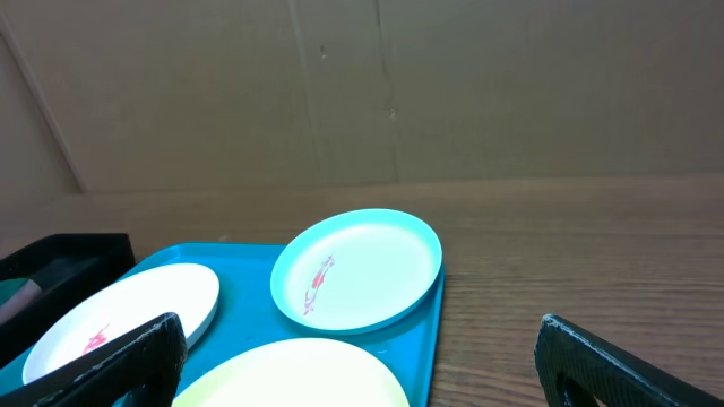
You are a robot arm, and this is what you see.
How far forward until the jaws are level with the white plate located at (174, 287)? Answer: ~11.2 inches.
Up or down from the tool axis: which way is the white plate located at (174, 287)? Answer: Down.
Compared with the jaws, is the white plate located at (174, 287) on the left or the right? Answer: Left.
